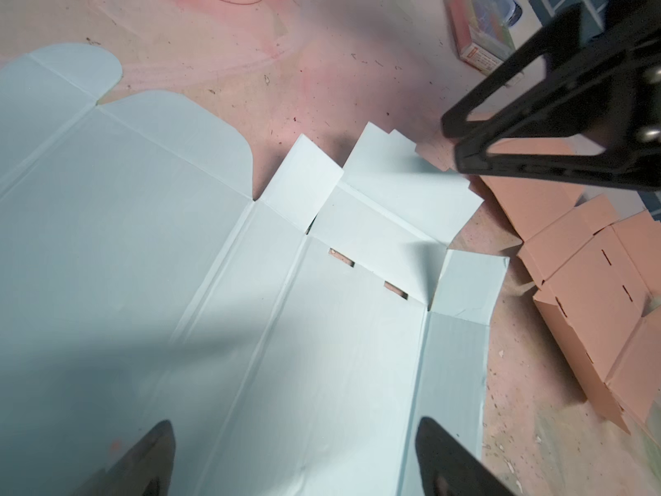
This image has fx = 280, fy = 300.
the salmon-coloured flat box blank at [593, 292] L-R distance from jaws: right by 0.334 m
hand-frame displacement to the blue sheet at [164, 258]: left by 0.068 m, up by 0.026 m, forward by 0.077 m
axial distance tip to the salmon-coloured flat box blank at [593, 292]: 0.198 m
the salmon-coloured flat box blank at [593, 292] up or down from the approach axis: down
